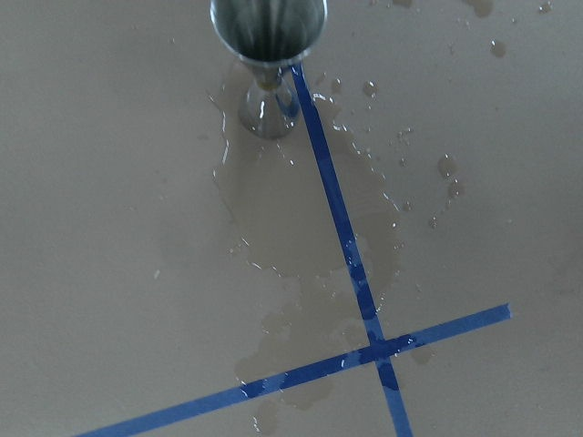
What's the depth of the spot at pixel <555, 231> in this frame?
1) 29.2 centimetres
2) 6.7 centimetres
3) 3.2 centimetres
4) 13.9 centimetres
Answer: 1)
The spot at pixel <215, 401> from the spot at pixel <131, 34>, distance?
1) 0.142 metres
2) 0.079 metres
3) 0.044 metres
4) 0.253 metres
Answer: 4)
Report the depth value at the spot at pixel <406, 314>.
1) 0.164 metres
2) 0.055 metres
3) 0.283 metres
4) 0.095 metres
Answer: 3)
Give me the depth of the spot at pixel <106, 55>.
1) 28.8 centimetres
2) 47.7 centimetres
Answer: 1)
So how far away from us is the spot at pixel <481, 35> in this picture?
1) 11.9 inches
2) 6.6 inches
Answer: 1)
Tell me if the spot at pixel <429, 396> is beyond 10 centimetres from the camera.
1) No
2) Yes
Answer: 2)
